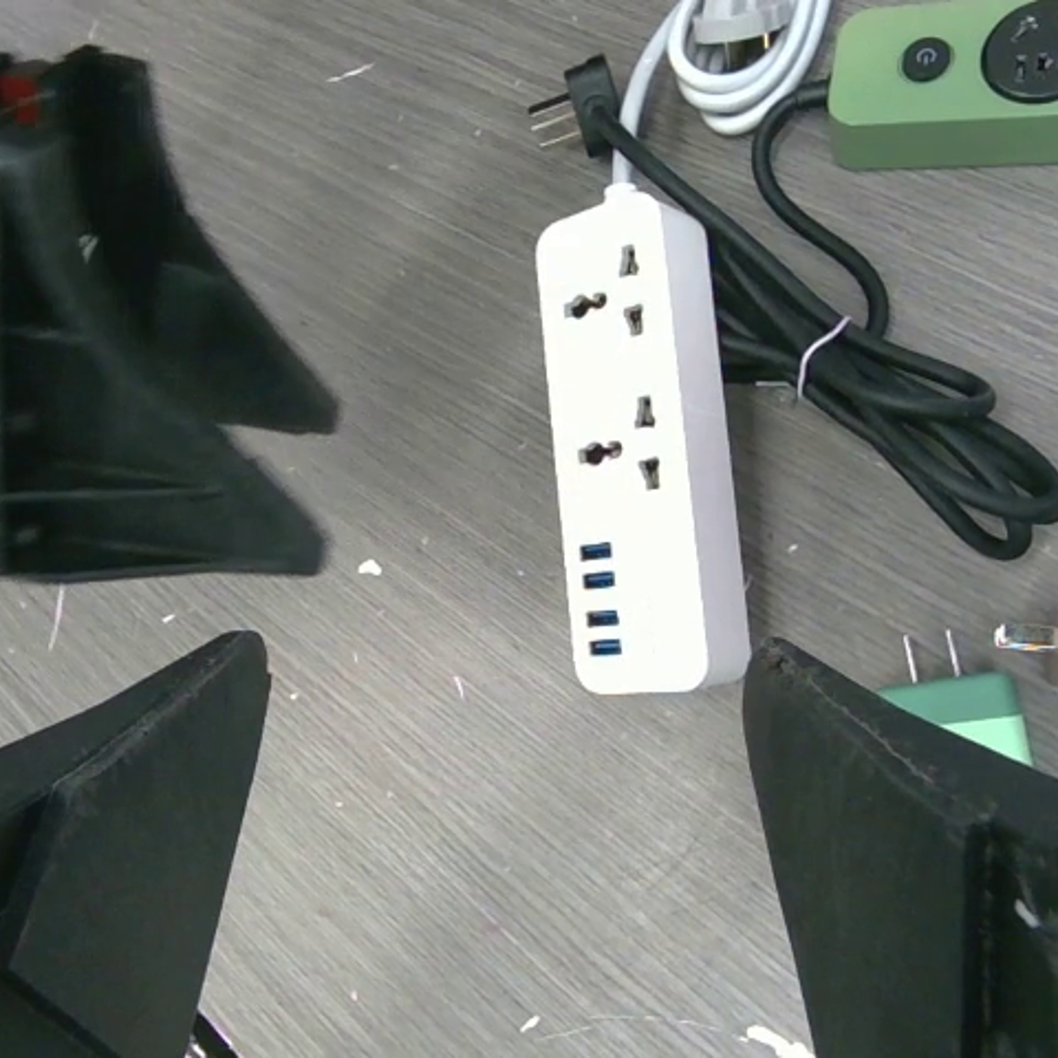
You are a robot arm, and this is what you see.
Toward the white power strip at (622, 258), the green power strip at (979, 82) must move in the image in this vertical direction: down.
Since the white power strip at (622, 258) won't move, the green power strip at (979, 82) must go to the left in the image to meet it.
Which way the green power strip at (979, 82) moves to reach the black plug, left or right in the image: left.
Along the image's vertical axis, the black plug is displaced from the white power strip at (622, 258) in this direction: up.
